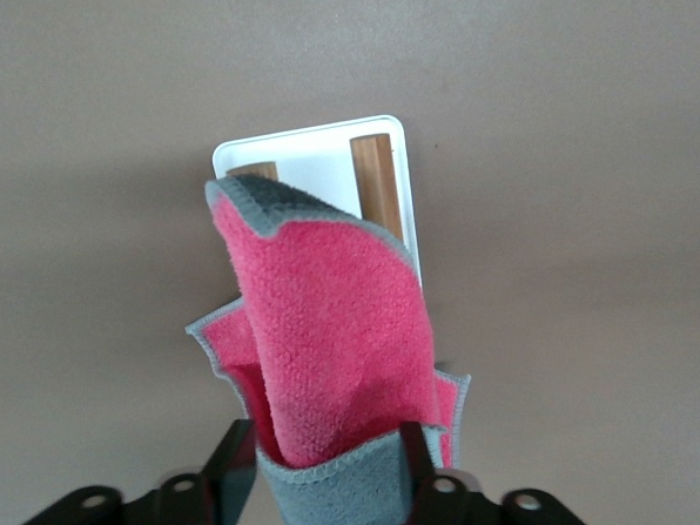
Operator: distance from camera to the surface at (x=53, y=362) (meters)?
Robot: Somewhere near 0.287 m.
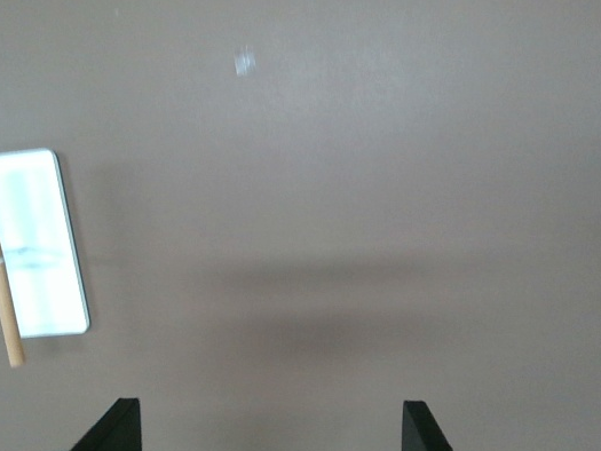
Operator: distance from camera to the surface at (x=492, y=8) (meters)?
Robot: Somewhere near 0.498 m.
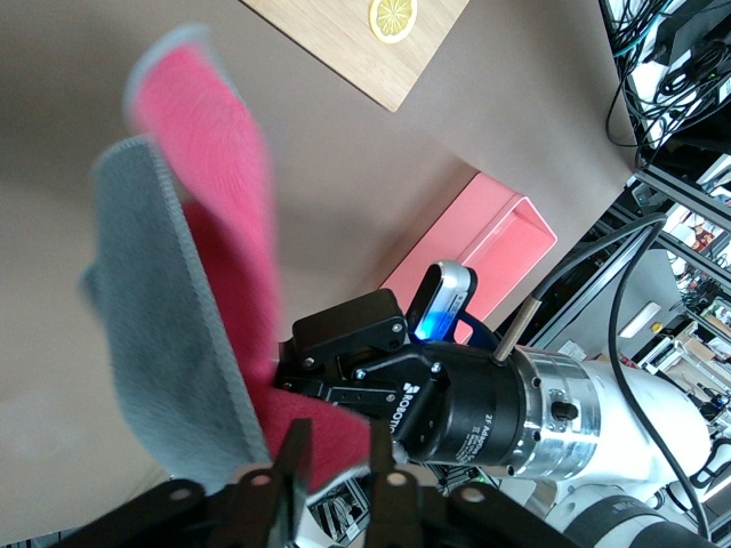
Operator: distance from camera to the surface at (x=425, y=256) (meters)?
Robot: Somewhere near 0.812 m.
